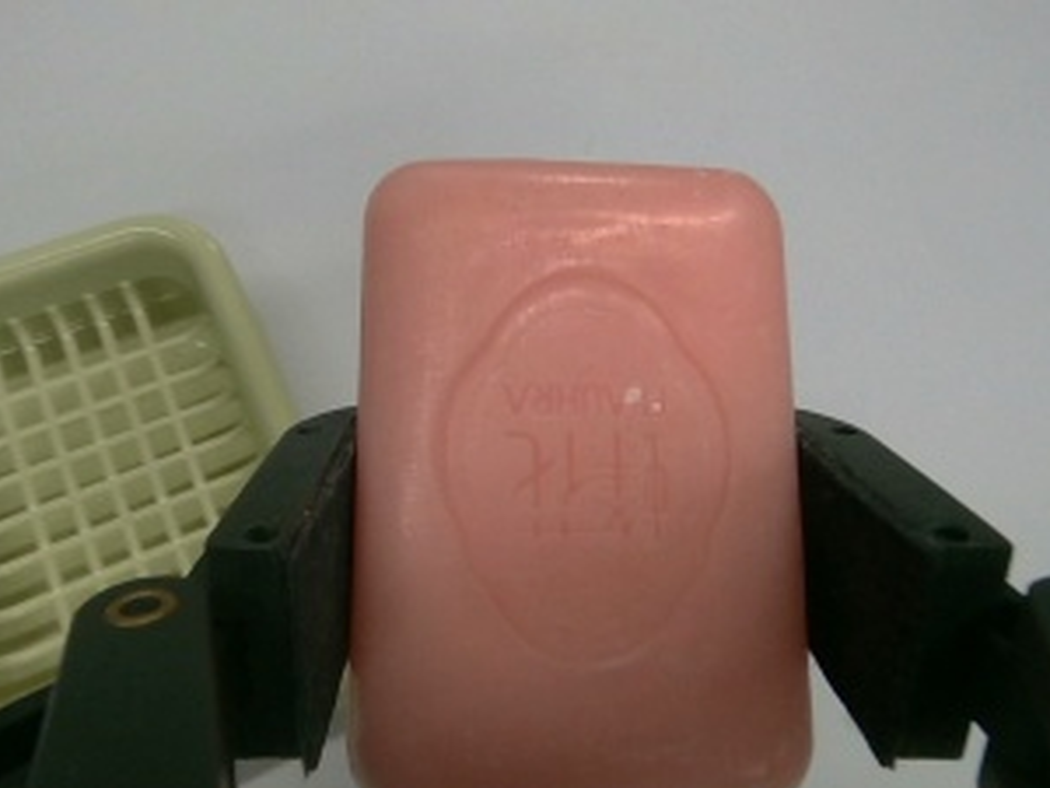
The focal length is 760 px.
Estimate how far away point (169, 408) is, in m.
0.18
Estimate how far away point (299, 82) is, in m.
0.24
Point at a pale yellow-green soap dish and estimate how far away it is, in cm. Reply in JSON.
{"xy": [68, 404], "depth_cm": 17.6}
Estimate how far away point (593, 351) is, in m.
0.08
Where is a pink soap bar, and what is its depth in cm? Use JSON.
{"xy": [582, 621], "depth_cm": 8.1}
